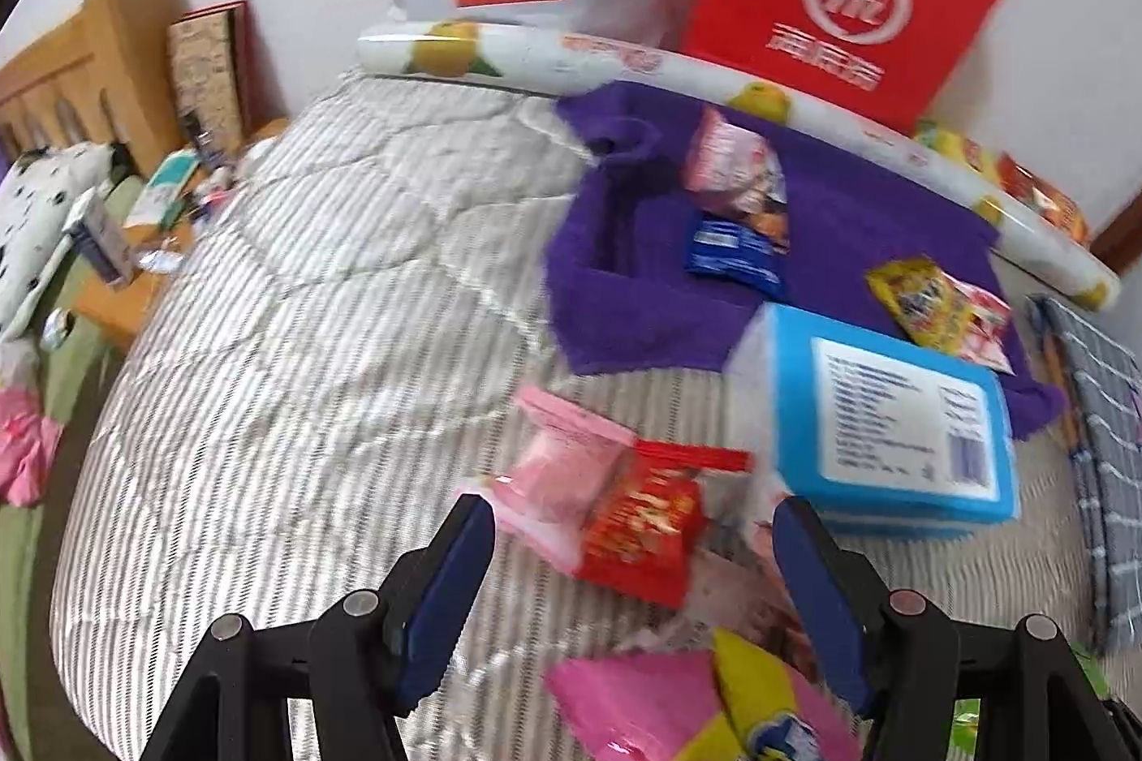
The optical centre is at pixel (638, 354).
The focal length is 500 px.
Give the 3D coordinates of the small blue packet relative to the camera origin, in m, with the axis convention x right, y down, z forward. (0.052, -0.074, 0.283)
